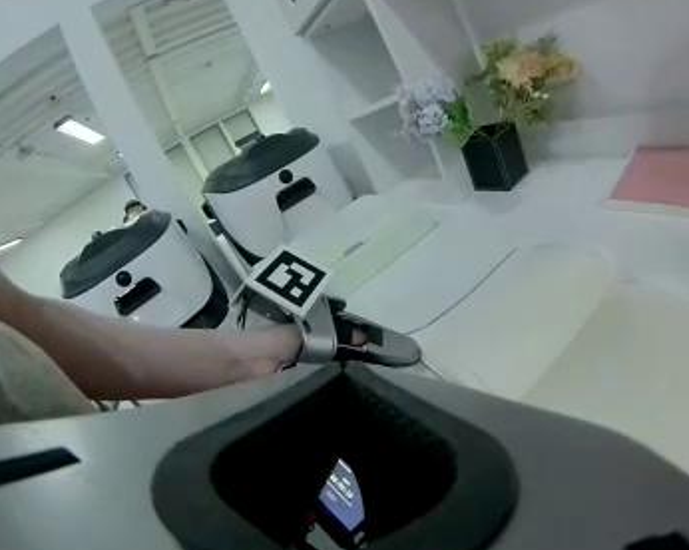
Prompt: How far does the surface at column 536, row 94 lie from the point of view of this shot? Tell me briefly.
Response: Looks like 40.4 cm.

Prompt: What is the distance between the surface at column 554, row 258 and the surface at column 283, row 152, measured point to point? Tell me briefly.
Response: roughly 95.6 cm

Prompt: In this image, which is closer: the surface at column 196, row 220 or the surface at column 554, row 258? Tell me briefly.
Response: The surface at column 554, row 258 is nearer the lens.

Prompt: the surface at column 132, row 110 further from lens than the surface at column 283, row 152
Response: yes

